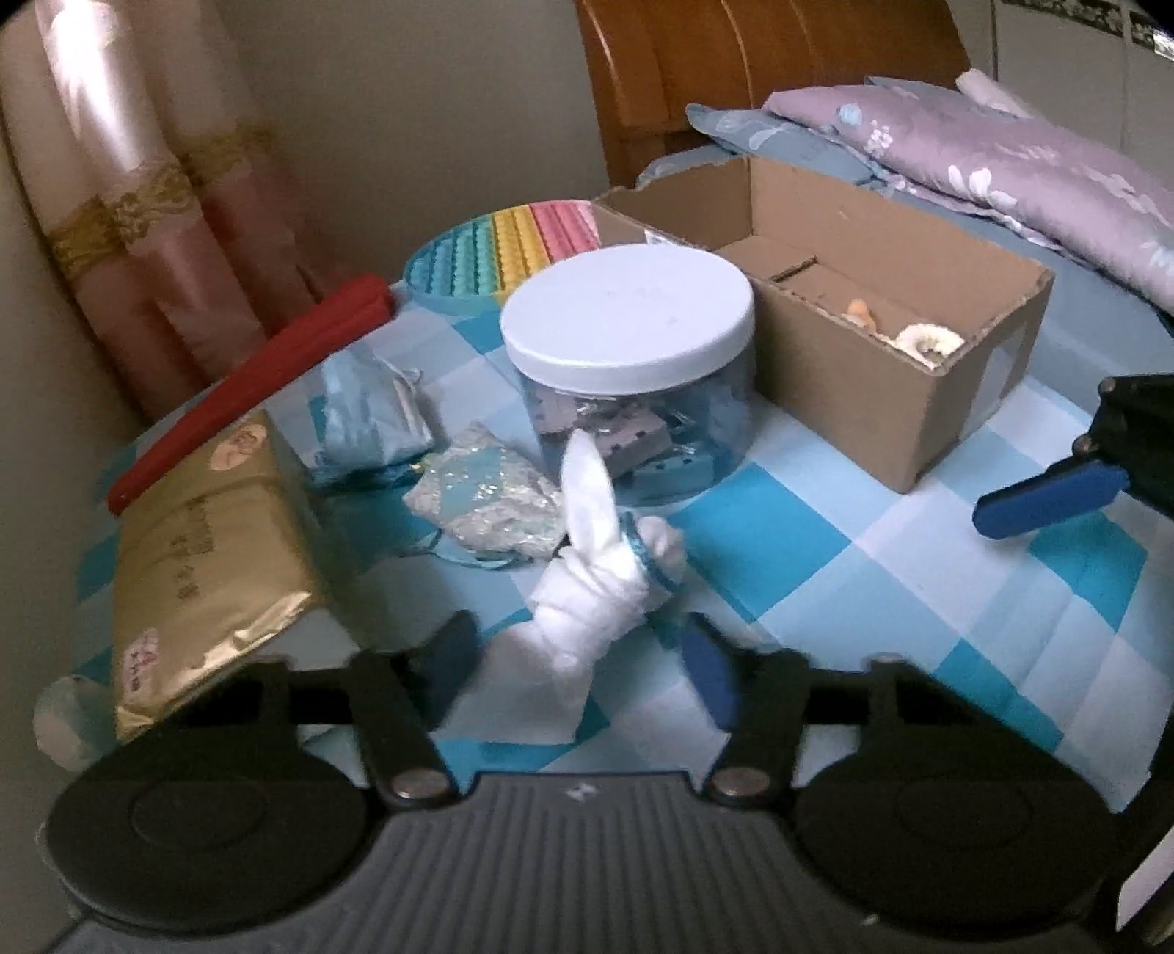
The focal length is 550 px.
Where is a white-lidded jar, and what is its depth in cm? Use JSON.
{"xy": [629, 346], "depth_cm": 17.3}
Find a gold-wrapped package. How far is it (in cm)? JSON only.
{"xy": [218, 581], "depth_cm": 14.6}
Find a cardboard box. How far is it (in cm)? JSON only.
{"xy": [817, 243], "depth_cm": 30.9}
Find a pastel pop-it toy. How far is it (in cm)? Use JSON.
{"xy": [467, 273], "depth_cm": 38.5}
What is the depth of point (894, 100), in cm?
69.3
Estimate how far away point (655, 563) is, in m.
0.151
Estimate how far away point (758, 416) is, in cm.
24.0
